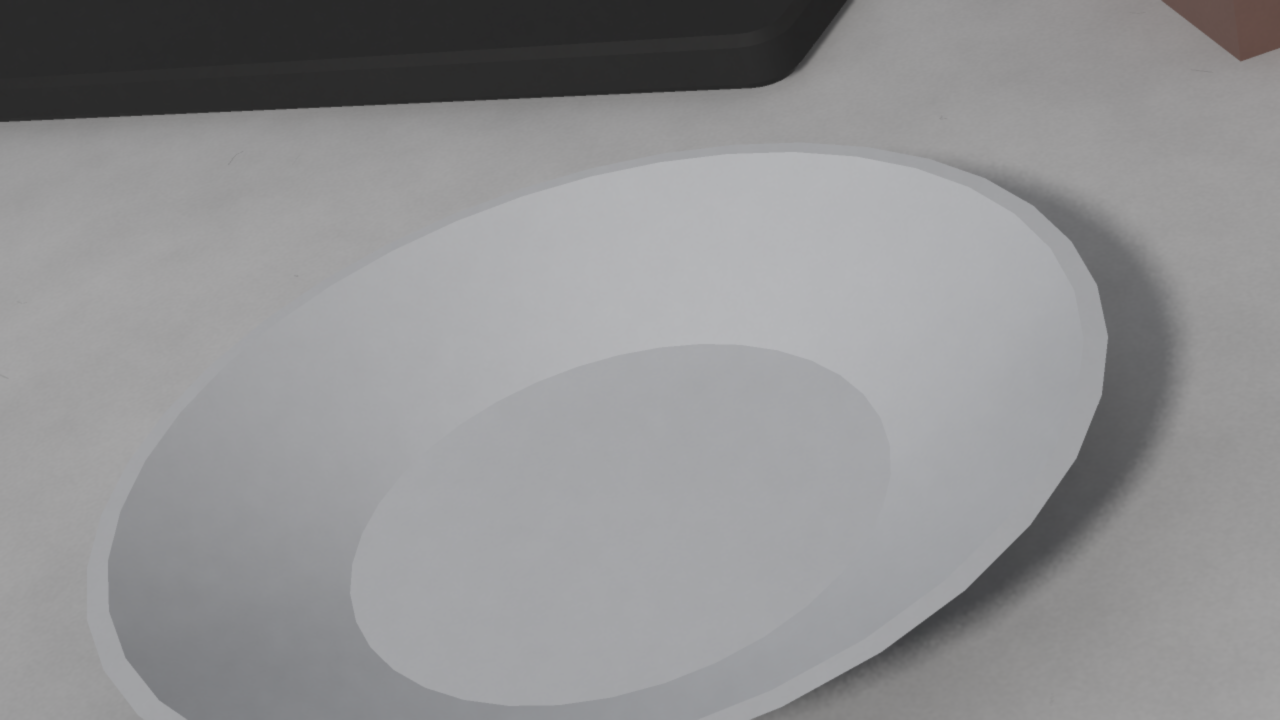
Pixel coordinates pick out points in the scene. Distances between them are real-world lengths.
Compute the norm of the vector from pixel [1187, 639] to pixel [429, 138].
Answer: About 225 mm.
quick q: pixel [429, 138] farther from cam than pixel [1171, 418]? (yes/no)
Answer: Yes.
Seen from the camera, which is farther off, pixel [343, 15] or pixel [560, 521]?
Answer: Pixel [343, 15].
